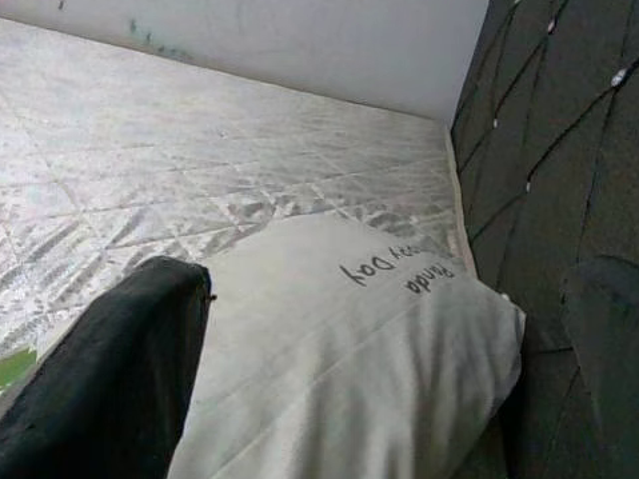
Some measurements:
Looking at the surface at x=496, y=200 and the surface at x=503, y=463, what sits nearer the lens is the surface at x=503, y=463.
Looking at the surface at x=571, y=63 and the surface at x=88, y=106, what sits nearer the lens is the surface at x=571, y=63.
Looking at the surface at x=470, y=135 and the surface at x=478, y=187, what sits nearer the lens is the surface at x=478, y=187.
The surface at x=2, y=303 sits 0.58 meters from the camera.
